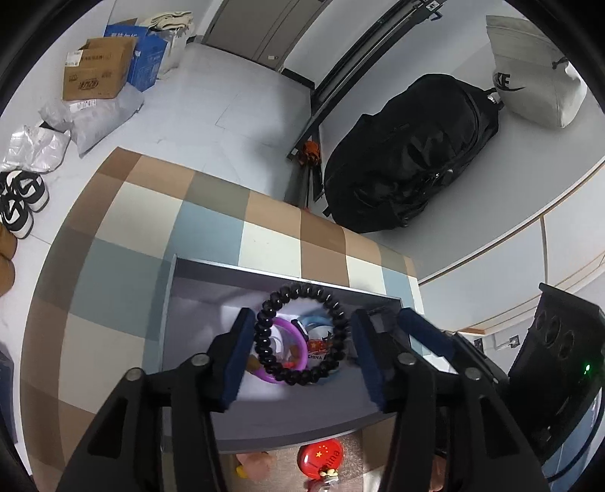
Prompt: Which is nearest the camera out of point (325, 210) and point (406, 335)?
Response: point (406, 335)

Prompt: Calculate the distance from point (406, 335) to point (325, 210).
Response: about 66.0 cm

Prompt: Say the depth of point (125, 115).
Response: about 57.9 cm

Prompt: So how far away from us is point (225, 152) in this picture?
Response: about 84.8 cm

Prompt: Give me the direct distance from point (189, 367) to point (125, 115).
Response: about 101.6 cm

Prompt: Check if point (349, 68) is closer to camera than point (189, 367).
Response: nope

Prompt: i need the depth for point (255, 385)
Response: about 14.9 cm

